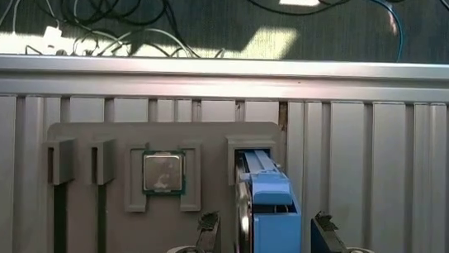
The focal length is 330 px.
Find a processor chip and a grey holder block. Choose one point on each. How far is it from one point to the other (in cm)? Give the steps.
Processor chip: pixel (162, 165), depth: about 27.5 cm
Grey holder block: pixel (191, 200), depth: about 27.9 cm
Gap across the image: about 3.9 cm
Depth gap = 27.9 - 27.5 = 0.4 cm
Distance = sqrt(gap across the image^2 + depth gap^2) = sqrt(3.9^2 + 0.4^2) = 3.9 cm
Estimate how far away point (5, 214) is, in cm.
28.9
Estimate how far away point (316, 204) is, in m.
0.299
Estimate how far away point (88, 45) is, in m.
1.108
